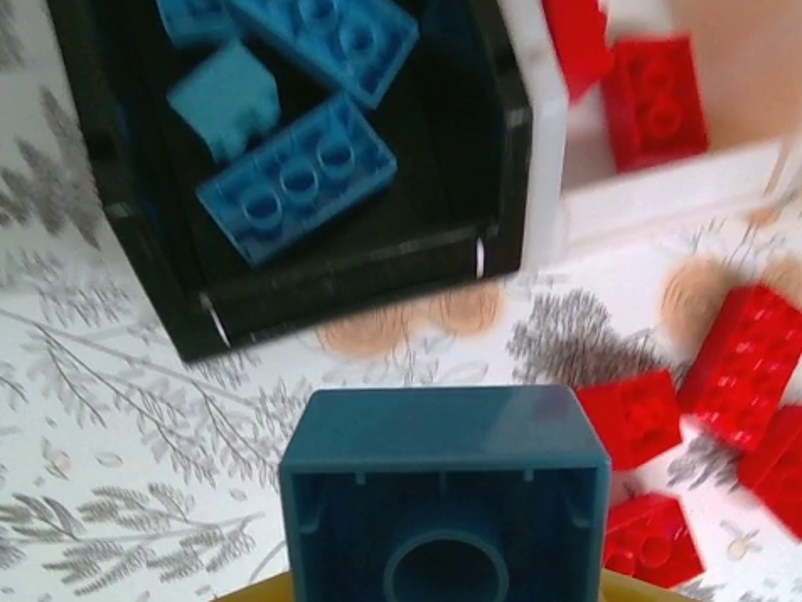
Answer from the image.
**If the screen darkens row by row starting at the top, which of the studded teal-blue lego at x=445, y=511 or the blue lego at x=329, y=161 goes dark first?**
the blue lego

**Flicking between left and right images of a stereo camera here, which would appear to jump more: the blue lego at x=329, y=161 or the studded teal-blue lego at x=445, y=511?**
the studded teal-blue lego

